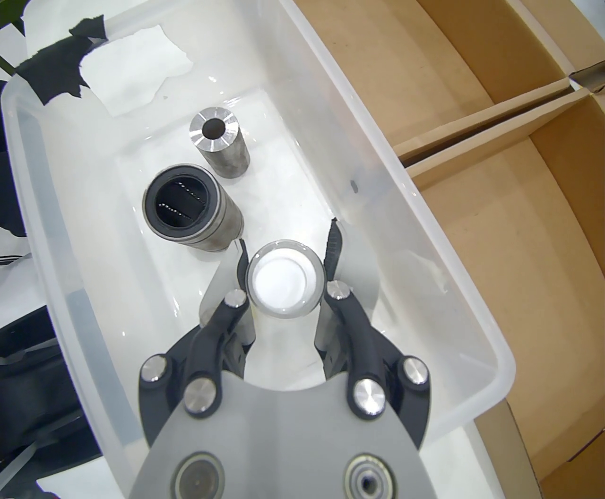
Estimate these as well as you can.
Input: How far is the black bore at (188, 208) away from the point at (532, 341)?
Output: ~33.1 cm.
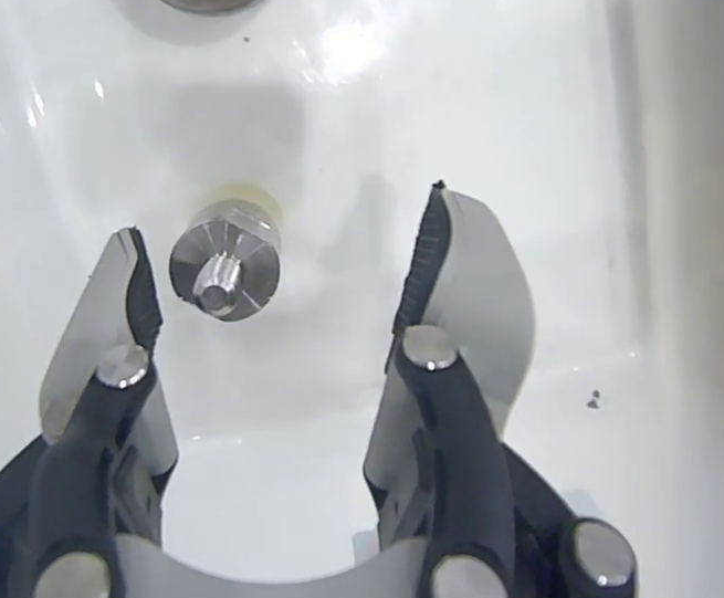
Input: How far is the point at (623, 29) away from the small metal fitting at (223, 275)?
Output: ~12.9 cm.
